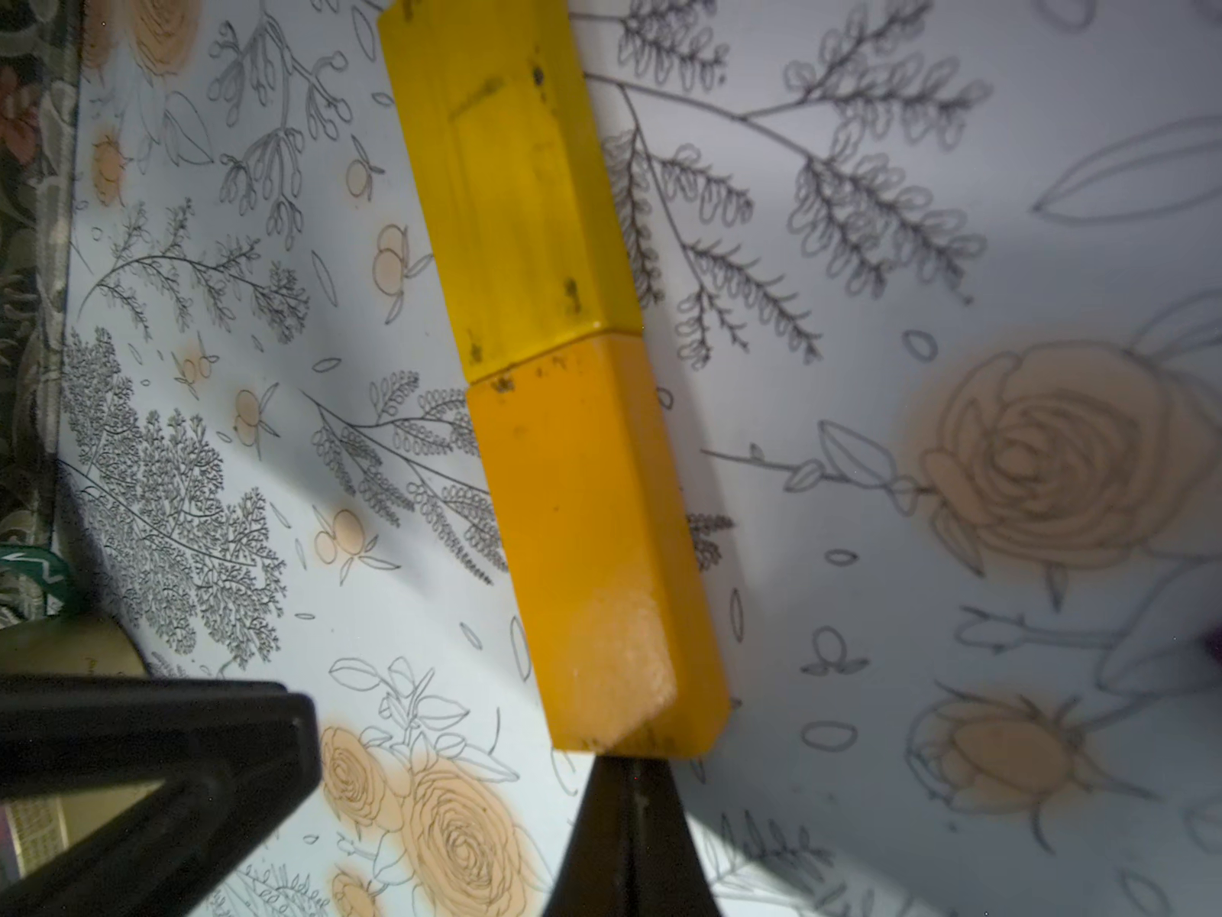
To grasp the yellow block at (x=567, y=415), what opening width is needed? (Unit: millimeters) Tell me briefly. The yellow block at (x=567, y=415) is roughly 31 mm across.
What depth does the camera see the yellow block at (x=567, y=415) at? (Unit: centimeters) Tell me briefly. From the viewpoint of this photo, the yellow block at (x=567, y=415) is 8.1 cm away.
